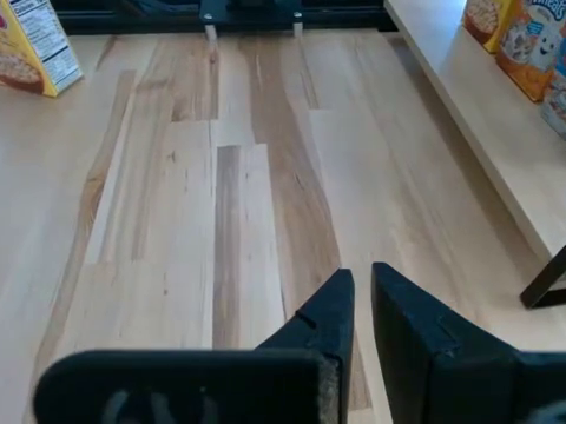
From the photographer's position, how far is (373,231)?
0.285 meters

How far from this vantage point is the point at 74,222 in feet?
0.984

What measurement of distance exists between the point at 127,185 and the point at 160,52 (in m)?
0.213

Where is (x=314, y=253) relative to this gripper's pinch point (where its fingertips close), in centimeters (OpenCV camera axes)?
(0.0, 1.1, 16.7)

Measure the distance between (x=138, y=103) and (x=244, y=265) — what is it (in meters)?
0.226

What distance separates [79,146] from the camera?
35.6cm

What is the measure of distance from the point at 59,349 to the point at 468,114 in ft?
1.095

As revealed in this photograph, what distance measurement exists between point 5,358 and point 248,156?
0.214 metres

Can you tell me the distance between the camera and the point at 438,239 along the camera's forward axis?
277mm

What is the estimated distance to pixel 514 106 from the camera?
1.008 feet

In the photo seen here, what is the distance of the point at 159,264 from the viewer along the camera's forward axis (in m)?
0.274

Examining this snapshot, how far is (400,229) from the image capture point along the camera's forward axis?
11.22 inches

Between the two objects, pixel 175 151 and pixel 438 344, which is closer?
pixel 438 344

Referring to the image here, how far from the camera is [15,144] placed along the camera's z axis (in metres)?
0.359

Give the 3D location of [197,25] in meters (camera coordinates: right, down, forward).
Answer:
(-0.103, -0.230, 0.481)

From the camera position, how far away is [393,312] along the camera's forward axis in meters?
0.076

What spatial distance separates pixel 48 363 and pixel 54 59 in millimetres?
291

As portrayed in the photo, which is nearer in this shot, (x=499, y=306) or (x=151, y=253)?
(x=499, y=306)

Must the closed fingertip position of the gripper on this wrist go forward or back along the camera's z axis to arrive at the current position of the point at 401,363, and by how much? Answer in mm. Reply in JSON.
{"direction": "back", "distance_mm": 36}

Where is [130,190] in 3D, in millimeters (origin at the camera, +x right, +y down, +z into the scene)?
(-121, -17, 320)

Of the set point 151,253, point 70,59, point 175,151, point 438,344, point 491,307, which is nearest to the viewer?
point 438,344

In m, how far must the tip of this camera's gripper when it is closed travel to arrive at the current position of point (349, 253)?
0.168

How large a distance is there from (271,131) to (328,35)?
20.4 cm

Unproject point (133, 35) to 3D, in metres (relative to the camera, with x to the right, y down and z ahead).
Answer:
(-0.180, -0.215, 0.487)

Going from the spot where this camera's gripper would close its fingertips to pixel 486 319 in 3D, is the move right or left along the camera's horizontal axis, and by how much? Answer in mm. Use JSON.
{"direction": "right", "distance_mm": 110}

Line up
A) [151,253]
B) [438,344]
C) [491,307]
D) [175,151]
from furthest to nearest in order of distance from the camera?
[175,151]
[151,253]
[491,307]
[438,344]
